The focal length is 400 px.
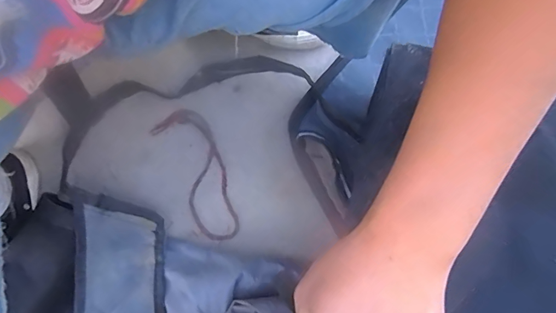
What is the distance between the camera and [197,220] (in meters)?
0.543

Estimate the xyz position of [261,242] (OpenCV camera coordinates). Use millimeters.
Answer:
(-21, 114, 537)

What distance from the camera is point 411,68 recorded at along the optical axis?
0.437 m

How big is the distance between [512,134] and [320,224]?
0.357m

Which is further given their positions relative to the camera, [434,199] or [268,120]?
[268,120]

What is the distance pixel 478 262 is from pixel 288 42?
0.382 meters

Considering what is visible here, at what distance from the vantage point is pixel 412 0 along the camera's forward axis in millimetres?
620

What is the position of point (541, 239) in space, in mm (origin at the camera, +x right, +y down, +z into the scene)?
(256, 81, 392)

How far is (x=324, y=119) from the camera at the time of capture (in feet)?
1.849

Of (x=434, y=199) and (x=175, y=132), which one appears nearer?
(x=434, y=199)

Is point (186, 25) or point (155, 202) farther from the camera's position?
point (155, 202)

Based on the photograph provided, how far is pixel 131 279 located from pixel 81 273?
5.6 centimetres

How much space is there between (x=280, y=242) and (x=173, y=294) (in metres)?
0.148

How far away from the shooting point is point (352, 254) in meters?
0.235

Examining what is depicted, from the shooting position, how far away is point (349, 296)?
0.229 meters

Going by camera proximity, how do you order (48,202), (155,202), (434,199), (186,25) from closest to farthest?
(434,199) < (186,25) < (48,202) < (155,202)

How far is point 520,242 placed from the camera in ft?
1.288

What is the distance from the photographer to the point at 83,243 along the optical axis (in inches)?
18.29

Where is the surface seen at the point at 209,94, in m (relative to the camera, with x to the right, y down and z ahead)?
(-0.099, -0.090, 0.586)

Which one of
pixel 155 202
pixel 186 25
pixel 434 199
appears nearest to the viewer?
pixel 434 199

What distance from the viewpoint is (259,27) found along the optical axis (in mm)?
291

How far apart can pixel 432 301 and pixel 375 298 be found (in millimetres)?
33

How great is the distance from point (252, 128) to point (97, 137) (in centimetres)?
21.9
